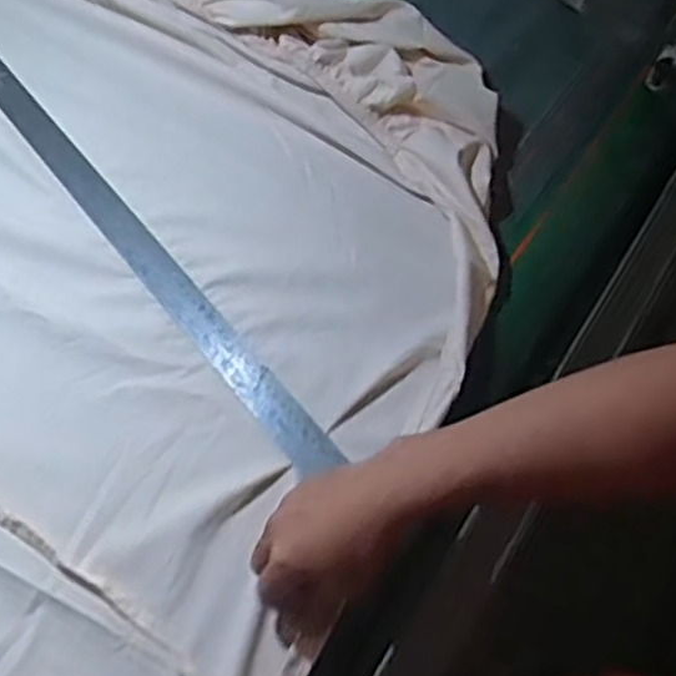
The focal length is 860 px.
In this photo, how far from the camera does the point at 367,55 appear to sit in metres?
0.84

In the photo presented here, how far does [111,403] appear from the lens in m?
0.69

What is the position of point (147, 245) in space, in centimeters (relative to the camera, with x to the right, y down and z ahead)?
(-17.2, -8.5, 77.4)

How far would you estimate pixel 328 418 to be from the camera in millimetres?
696

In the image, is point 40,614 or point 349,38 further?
point 349,38

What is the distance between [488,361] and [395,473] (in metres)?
0.25

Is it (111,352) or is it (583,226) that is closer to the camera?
(111,352)

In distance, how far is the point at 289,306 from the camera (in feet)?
2.46

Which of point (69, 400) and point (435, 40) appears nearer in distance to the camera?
point (69, 400)

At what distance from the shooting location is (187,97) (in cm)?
85.2

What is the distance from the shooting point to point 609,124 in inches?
35.21

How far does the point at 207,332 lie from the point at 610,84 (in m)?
0.53

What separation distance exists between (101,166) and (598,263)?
49.7 cm

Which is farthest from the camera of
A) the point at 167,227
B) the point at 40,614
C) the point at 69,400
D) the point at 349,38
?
the point at 349,38

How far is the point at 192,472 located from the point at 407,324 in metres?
0.21

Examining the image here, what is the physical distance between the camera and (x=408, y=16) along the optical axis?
0.89m

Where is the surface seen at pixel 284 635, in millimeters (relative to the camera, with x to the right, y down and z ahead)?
(-37, 205, 621)

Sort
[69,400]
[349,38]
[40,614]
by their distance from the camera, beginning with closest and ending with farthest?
[40,614], [69,400], [349,38]

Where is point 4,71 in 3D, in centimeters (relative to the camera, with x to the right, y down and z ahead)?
(-35.0, -27.9, 87.9)

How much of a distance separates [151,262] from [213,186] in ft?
0.32

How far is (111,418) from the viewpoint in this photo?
0.68 meters

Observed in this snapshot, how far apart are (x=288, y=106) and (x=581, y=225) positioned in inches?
12.40

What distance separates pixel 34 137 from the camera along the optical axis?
834mm
